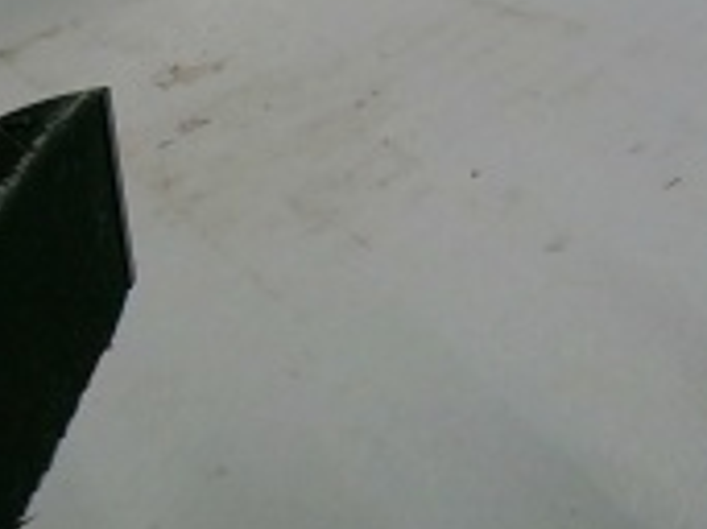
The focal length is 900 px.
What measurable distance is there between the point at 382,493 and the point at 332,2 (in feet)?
0.619

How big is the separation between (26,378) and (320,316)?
0.099 meters

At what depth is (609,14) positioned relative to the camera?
25.3 cm

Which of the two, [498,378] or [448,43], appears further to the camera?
[448,43]

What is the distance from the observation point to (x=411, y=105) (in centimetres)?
23.5

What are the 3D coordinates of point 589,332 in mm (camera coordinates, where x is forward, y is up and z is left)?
(166, -12, -44)

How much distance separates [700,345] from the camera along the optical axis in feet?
0.522

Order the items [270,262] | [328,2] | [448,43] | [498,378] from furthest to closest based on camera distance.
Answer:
[328,2] → [448,43] → [270,262] → [498,378]

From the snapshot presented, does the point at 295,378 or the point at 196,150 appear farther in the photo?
the point at 196,150

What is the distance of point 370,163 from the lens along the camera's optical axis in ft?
0.717

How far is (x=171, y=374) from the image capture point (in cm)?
17.8

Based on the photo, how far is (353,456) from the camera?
155 millimetres

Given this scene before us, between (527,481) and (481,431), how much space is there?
0.040 ft

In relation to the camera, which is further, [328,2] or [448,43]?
[328,2]

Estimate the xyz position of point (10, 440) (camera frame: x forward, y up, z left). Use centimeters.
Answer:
(8.1, -1.5, 3.0)

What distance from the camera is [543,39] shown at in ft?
0.817

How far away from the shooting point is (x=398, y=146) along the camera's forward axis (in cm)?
22.2

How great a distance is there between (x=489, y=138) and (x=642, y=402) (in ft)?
0.284

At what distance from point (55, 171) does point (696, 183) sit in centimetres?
14.4

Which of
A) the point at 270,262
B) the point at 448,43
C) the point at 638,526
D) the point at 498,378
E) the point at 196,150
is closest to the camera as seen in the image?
the point at 638,526

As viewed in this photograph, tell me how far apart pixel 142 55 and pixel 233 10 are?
0.036 m

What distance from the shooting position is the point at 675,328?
163mm

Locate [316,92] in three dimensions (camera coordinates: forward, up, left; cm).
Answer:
(24.8, 4.8, 1.0)
